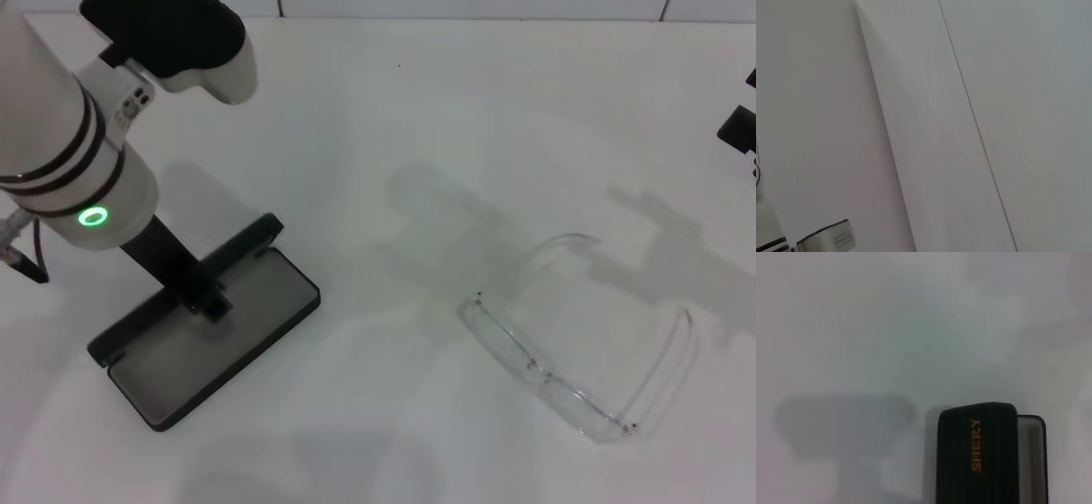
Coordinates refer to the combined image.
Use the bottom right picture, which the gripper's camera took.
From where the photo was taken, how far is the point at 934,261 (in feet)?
1.06

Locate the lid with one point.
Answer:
(992, 462)
